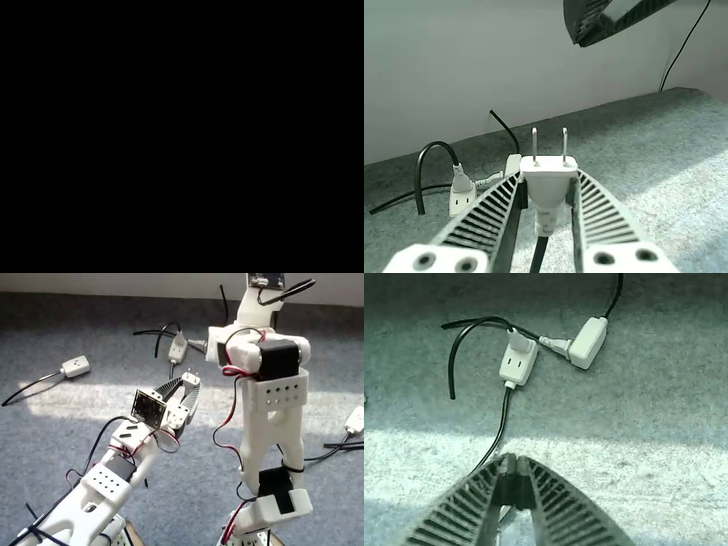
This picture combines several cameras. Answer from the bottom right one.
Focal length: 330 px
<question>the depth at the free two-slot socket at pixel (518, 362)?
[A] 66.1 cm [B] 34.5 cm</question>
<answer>[B]</answer>
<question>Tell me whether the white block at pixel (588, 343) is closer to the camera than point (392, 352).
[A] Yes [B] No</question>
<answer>[A]</answer>
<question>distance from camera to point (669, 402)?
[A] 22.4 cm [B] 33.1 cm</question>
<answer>[B]</answer>
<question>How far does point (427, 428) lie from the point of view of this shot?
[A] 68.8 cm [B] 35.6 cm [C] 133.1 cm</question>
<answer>[B]</answer>
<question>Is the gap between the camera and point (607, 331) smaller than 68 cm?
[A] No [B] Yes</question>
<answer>[B]</answer>
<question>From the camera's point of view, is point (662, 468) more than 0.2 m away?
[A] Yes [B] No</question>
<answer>[A]</answer>
